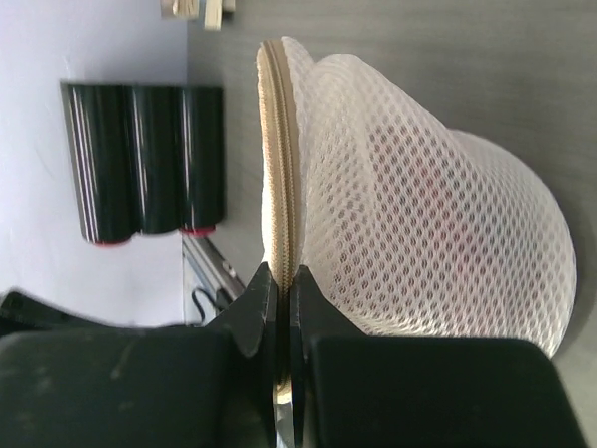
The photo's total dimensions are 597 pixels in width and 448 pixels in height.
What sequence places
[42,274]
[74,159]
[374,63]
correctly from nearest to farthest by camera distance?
[374,63], [74,159], [42,274]

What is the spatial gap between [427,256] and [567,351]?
0.10 m

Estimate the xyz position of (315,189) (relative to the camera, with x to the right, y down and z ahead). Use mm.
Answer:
(6, -12, 141)

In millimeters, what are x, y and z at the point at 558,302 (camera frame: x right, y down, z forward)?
(115, 35, 173)

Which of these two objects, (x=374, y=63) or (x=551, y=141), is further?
(x=374, y=63)

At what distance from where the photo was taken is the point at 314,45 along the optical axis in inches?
12.88

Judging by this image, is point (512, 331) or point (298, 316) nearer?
point (298, 316)

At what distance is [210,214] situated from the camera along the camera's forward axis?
1.770ft

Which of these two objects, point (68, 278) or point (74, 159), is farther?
point (68, 278)

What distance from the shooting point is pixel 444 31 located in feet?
0.73

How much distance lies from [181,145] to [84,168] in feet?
0.38

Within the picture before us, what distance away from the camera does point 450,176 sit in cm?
15.4

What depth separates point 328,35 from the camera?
0.31 meters

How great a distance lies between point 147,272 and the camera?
77.8 centimetres

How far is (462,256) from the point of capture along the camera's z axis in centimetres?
15.7

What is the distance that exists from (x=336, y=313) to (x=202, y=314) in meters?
0.67

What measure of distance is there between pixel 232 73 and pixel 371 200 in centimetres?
38.6

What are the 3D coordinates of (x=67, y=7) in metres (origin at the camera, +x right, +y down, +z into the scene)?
(-0.317, -0.298, 0.531)

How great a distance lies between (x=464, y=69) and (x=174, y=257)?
69.0 cm

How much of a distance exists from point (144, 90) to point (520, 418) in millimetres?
491

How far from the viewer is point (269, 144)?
118mm

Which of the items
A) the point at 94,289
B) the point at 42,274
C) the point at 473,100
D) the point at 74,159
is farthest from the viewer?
the point at 94,289

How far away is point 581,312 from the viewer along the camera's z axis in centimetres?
18.2
